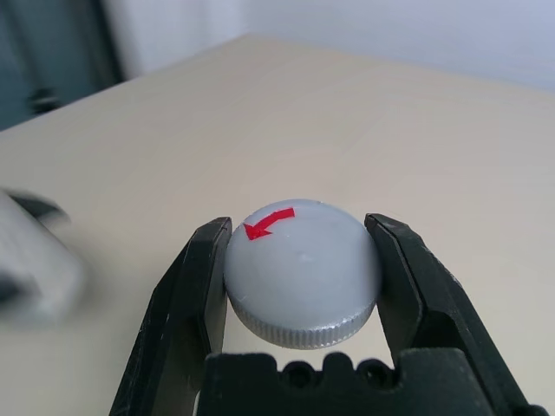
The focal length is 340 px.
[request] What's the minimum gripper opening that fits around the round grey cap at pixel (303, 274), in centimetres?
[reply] Roughly 4.8 centimetres
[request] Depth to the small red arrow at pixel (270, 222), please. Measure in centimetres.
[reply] Roughly 11.6 centimetres
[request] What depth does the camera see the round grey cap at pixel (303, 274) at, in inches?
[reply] Roughly 4.0 inches
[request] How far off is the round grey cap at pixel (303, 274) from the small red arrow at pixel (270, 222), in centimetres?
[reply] Roughly 2.3 centimetres
